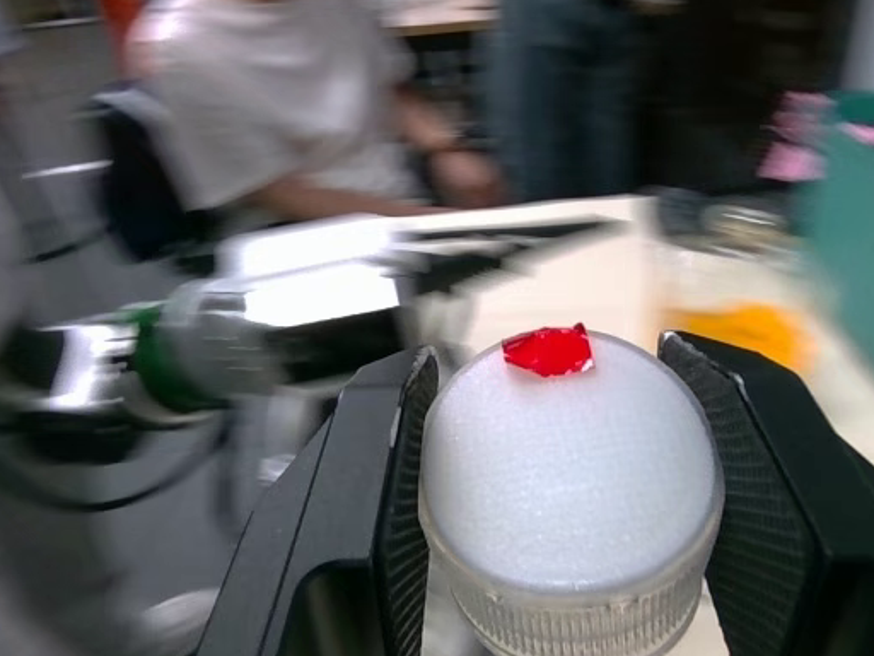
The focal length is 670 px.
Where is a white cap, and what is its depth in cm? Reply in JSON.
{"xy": [572, 506], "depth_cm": 7.5}
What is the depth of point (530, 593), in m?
0.070
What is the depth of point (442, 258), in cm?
21.6
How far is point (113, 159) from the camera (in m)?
0.965
